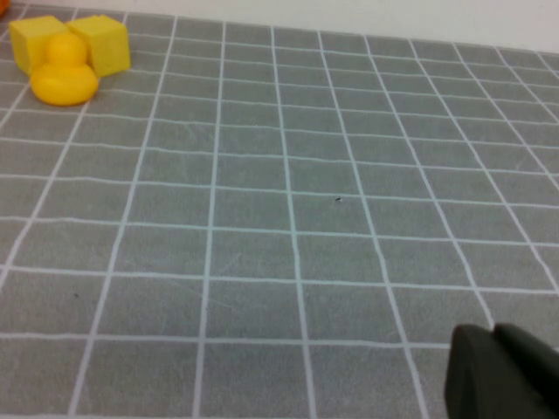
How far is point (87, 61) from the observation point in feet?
1.42

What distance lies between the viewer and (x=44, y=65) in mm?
403

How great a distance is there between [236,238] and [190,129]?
4.82 inches

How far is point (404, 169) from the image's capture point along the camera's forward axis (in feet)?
1.32

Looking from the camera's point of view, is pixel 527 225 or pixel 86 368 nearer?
pixel 86 368

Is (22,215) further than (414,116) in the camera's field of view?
No

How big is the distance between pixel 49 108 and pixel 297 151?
18.8 cm

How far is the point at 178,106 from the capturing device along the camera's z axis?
42.6 cm

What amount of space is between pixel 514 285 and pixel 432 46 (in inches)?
14.01

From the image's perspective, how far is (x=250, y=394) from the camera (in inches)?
9.60

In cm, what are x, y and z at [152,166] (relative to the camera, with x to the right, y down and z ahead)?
(-8.6, -3.7, 36.2)

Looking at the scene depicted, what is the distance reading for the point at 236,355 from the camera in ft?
0.85

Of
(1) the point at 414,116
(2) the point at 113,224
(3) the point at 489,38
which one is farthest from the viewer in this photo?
(3) the point at 489,38

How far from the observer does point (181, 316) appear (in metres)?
0.27

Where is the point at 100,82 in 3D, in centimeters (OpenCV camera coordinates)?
(-14.6, -11.4, 43.8)

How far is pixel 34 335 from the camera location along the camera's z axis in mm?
252

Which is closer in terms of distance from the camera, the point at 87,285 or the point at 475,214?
the point at 87,285

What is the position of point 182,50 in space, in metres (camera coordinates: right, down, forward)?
(-0.090, -0.161, 0.502)

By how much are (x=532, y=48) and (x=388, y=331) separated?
1.636 ft

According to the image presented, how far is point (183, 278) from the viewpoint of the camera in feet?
0.95

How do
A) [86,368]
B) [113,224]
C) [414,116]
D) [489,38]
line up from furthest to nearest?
1. [489,38]
2. [414,116]
3. [113,224]
4. [86,368]

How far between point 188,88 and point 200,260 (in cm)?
20.3
